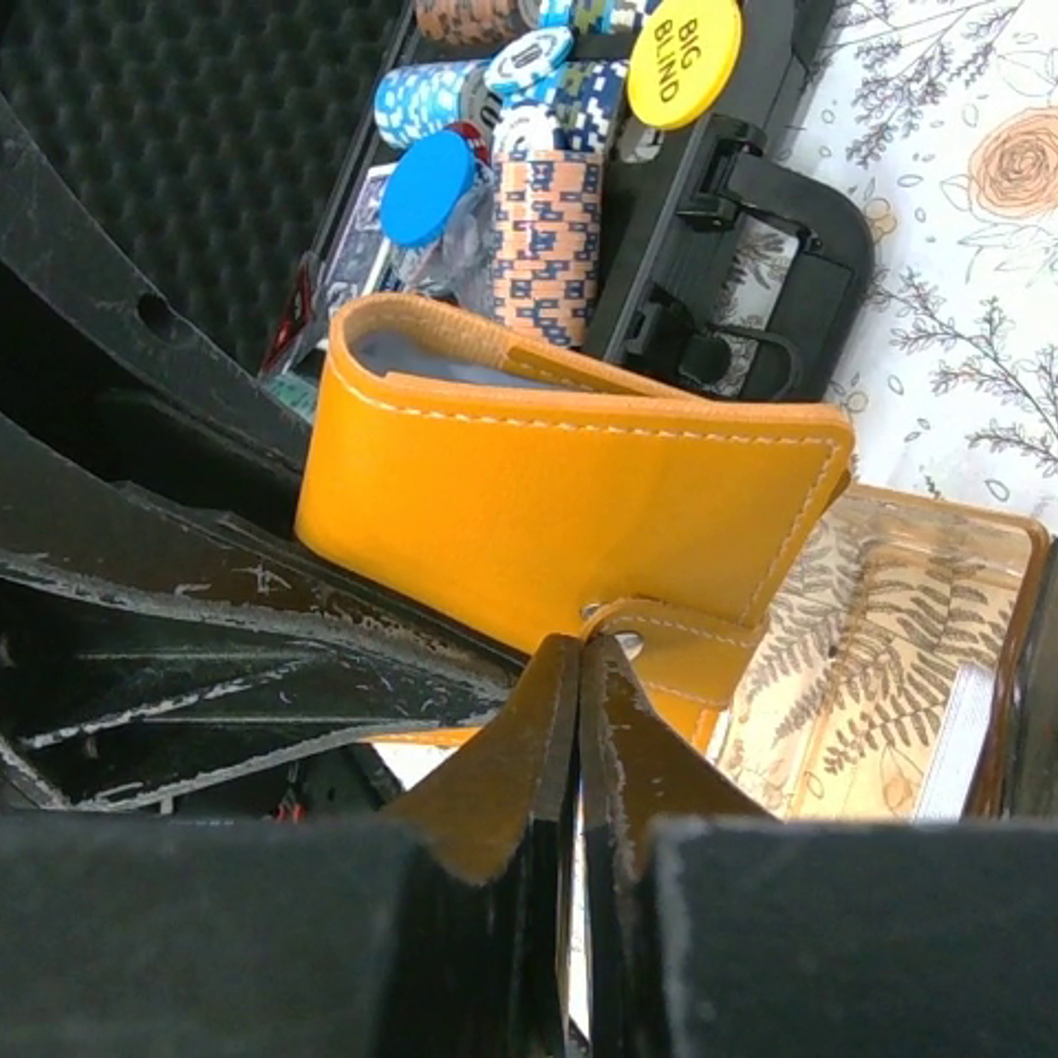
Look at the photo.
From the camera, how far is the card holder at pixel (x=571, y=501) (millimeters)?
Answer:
125
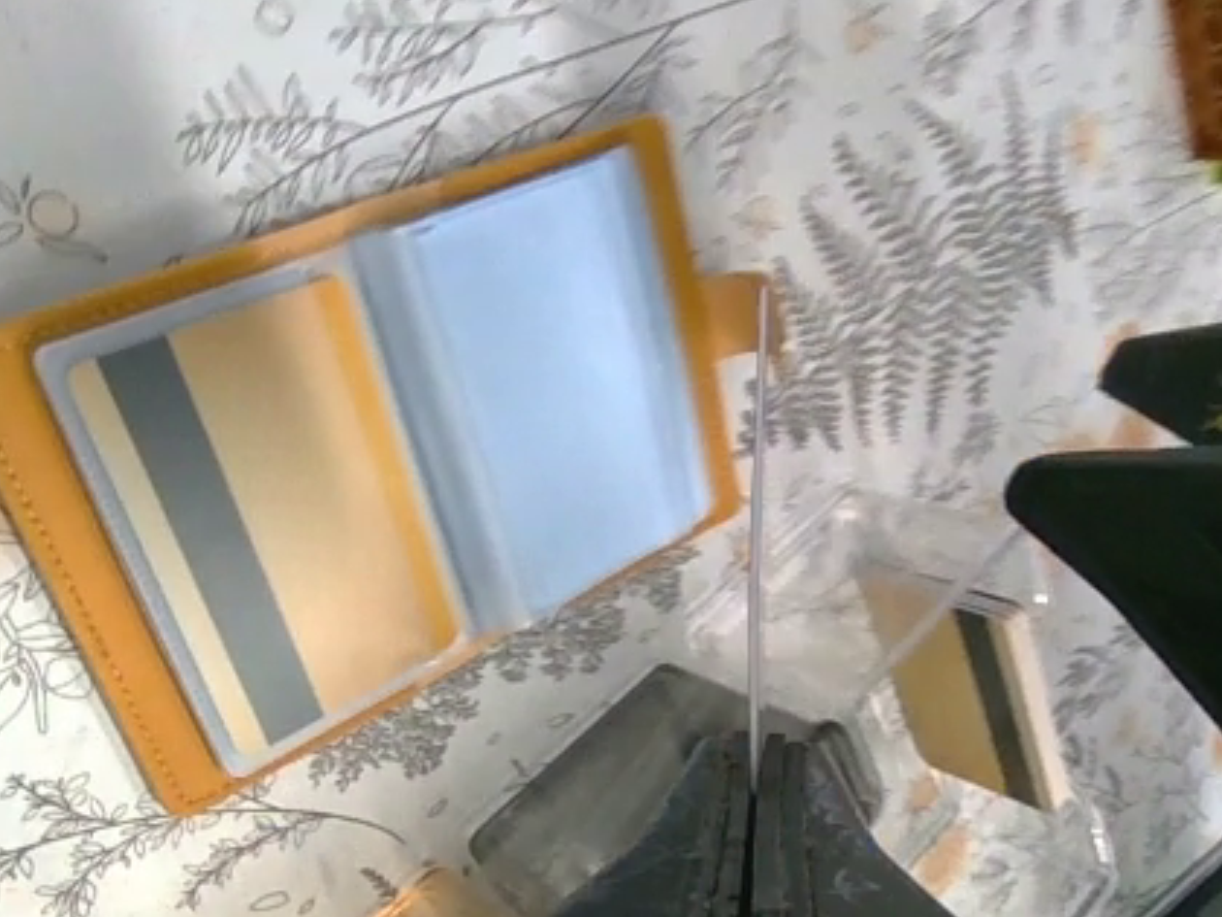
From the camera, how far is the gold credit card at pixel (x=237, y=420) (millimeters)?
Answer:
240
